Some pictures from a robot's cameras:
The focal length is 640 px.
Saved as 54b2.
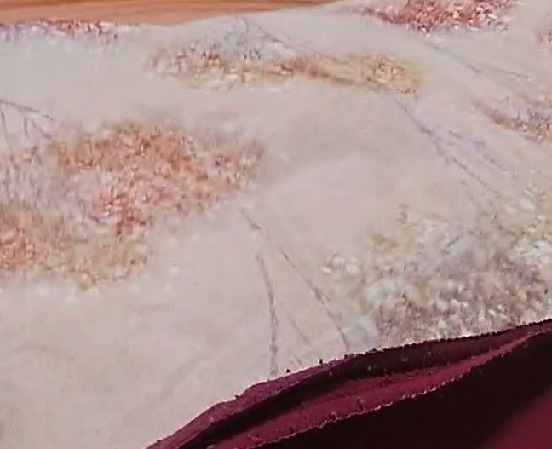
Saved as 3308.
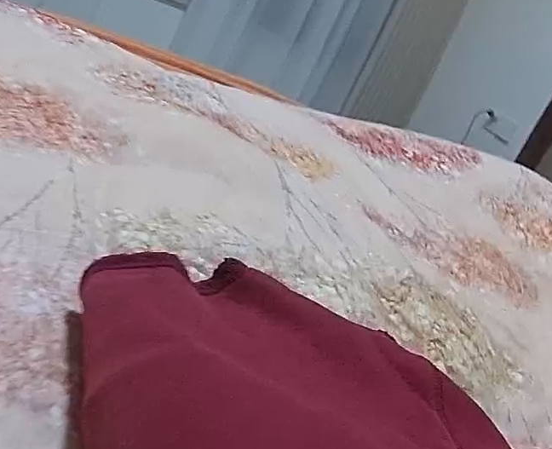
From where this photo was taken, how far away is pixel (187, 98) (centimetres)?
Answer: 67.7 cm
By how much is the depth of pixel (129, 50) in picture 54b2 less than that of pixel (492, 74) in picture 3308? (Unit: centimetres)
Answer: 208.4 cm
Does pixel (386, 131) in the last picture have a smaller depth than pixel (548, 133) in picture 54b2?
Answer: no
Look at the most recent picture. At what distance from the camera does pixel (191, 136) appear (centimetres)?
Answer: 55.0 cm
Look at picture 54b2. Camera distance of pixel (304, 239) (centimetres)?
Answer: 36.1 cm
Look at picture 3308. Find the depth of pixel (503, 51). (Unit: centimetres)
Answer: 260.9 cm
